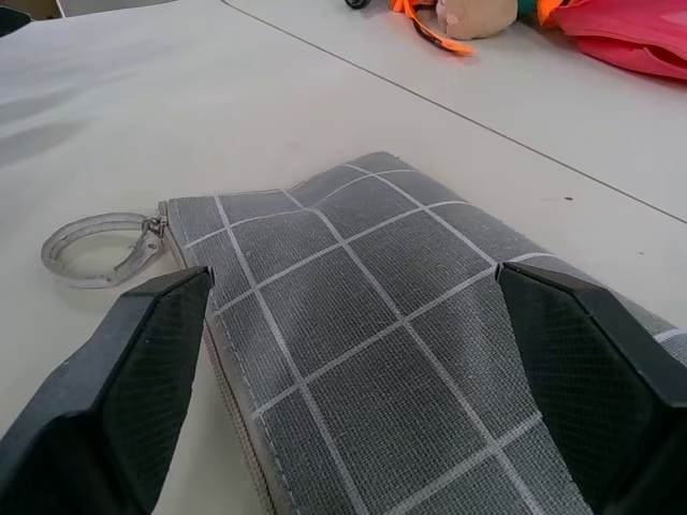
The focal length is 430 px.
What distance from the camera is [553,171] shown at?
10.01 inches

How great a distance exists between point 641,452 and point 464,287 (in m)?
0.08

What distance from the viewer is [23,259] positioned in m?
0.19

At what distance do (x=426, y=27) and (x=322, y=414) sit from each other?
1.437 feet

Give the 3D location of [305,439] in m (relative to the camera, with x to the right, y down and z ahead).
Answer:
(-0.009, 0.048, 0.111)

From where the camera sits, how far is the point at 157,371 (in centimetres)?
7.1

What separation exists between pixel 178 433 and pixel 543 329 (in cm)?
7.3

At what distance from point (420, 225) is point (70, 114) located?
27.8cm

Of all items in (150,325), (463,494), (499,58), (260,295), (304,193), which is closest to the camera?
(150,325)

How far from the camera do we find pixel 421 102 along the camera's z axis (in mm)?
327

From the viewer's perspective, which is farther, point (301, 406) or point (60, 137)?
point (60, 137)

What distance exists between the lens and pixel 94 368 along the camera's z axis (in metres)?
0.06

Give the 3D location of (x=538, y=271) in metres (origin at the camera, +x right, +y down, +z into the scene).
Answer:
(0.043, 0.003, 0.092)

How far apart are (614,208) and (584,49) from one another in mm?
246

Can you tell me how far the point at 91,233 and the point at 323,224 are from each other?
4.51 inches

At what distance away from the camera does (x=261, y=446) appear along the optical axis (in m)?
0.11

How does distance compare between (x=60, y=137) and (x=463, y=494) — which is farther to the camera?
(x=60, y=137)

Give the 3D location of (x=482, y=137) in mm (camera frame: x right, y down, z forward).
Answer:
(97, -80, 285)

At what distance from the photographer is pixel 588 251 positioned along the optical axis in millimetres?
203

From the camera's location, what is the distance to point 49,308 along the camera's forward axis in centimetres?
16.8

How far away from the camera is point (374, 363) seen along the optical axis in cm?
12.4

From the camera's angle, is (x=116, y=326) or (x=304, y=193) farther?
(x=304, y=193)

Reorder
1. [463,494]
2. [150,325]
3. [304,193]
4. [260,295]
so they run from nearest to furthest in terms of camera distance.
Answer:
[150,325], [463,494], [260,295], [304,193]
